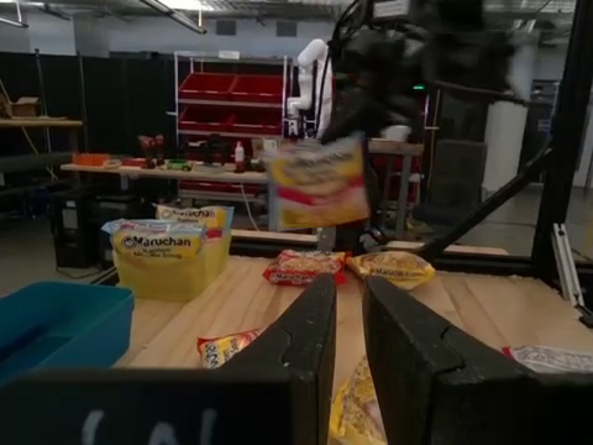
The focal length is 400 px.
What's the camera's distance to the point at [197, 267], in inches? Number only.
23.9
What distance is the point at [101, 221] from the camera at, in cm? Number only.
309.0
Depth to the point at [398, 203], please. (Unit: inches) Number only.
122.3
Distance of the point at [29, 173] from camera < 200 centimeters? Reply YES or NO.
NO
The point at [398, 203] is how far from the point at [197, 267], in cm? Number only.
268.4
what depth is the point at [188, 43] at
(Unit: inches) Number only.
192.5
